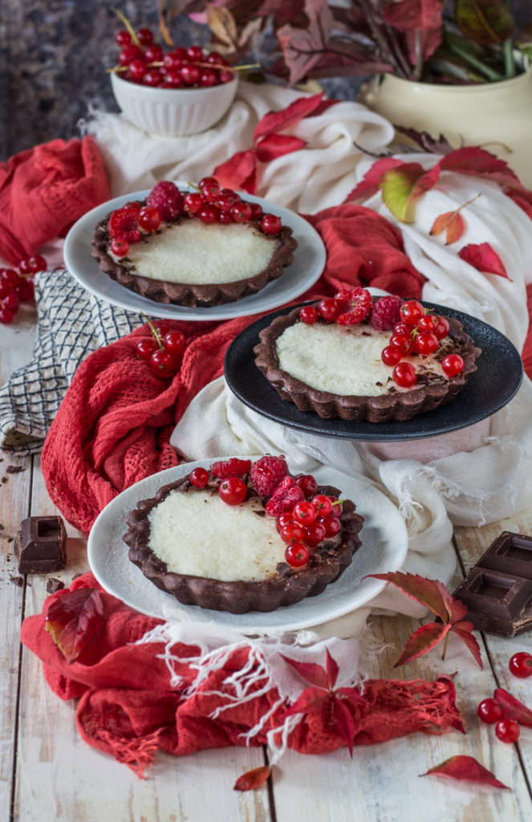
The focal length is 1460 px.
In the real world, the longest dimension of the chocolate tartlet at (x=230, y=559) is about 118 mm.
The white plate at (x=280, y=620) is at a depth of 755 mm.
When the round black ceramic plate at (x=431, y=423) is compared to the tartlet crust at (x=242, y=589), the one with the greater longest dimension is the round black ceramic plate.
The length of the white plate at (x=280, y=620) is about 168 mm.
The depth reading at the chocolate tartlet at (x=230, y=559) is 763 mm.
